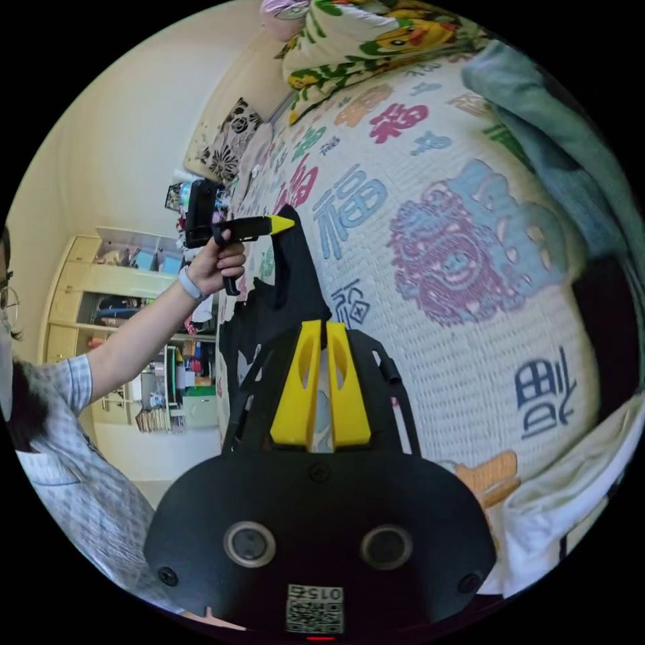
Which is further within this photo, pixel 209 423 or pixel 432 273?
pixel 209 423

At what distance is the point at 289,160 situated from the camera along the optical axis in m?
0.457

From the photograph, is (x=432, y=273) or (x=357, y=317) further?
(x=357, y=317)

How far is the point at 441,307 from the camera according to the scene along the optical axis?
0.500 ft

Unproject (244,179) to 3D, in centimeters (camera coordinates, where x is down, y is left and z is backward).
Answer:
(-91.8, 48.2, -89.3)

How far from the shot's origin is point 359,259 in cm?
23.0

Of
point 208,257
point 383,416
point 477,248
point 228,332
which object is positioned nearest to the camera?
point 383,416

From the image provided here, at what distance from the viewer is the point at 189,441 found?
1.989 meters

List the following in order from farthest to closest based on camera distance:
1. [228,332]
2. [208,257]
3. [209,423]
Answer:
[209,423]
[228,332]
[208,257]

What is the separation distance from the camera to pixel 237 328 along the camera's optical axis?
1.950 feet

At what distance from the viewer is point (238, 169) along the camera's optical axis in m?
0.979

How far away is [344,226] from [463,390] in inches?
10.03

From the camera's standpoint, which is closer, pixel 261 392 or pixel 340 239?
pixel 261 392

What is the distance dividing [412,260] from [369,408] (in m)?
0.166

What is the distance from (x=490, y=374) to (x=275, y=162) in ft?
2.914

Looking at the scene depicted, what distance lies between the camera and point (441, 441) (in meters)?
0.136

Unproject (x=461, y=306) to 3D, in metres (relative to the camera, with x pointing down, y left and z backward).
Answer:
(-0.019, -0.121, -0.138)

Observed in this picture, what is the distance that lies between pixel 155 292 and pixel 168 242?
0.703 meters

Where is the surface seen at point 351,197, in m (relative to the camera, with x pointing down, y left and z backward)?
(-0.201, -0.044, -0.248)

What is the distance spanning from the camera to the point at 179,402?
1818 mm

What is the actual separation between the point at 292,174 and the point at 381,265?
1.451ft

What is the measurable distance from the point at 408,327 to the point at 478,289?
0.076 metres

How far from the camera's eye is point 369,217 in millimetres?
221
